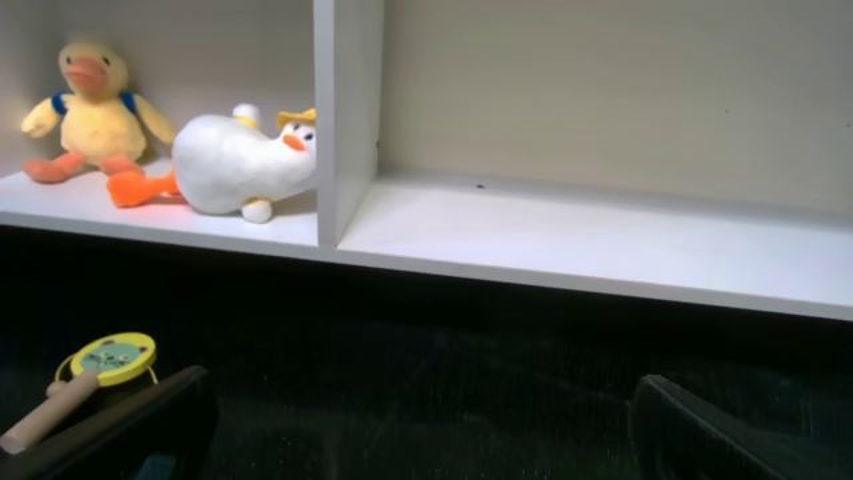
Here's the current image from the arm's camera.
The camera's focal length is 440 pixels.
Query: If the photo were cut along a vertical line running between the white duck at column 241, row 168 and the yellow plush duck at column 99, row 108, which piece would hold the yellow plush duck at column 99, row 108, the left or right one?
Result: left
Query: From the camera's view, which way should the gripper move to reach the yellow plush duck at column 99, row 108: left or right?
Result: left
Query: In a left-right flipped copy of this image, is the white duck at column 241, row 168 to the left or right of the gripper?
Result: right
